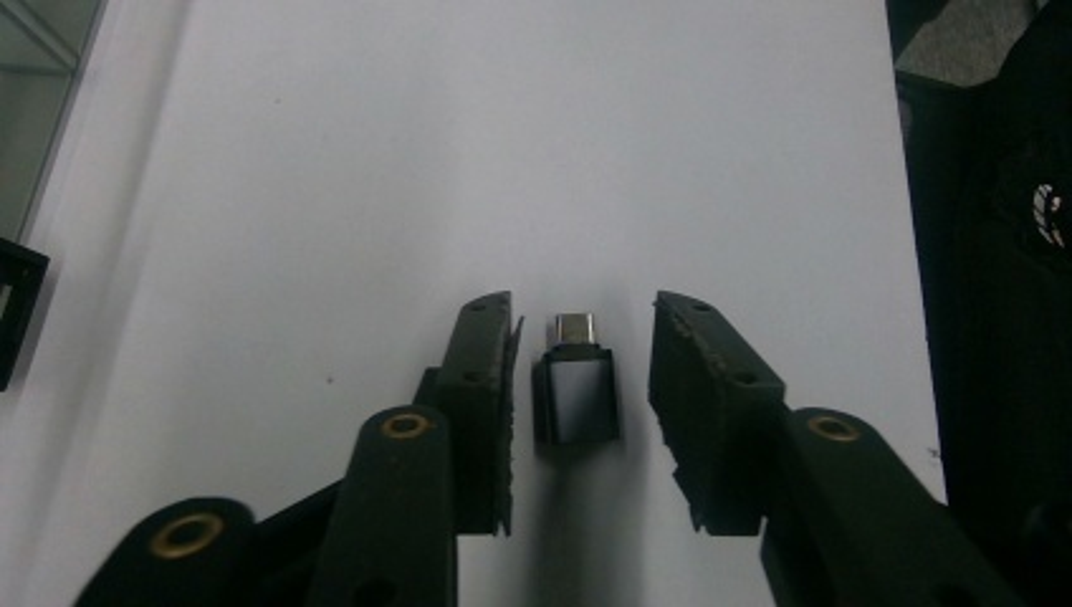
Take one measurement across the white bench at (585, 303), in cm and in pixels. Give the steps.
True size ≈ 19.1 cm
Endpoints: (51, 303), (919, 303)
Apparent size = 919 − 51 = 868 px
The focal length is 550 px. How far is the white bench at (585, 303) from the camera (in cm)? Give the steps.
Depth = focal length × true size ÷ apparent size = 550 × 19.1 ÷ 868 = 12.1 cm
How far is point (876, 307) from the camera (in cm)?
12.8
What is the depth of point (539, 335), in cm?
11.9
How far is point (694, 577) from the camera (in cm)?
11.0
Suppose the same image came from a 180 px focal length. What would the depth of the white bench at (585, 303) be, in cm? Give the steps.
Depth = focal length × true size ÷ apparent size = 180 × 19.1 ÷ 868 = 4.0 cm
